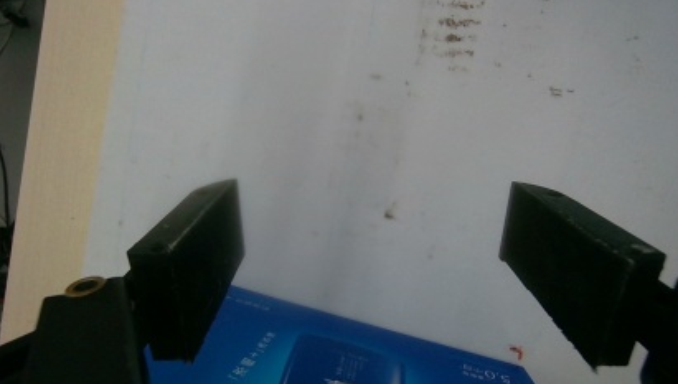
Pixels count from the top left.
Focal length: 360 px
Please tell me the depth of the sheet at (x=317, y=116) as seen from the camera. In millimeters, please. 269
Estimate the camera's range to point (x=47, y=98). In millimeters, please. 318
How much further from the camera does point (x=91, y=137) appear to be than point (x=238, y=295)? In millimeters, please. 46
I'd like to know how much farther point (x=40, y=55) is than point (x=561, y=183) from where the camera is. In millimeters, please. 69
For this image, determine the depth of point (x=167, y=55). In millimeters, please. 283
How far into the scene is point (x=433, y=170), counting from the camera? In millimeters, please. 260
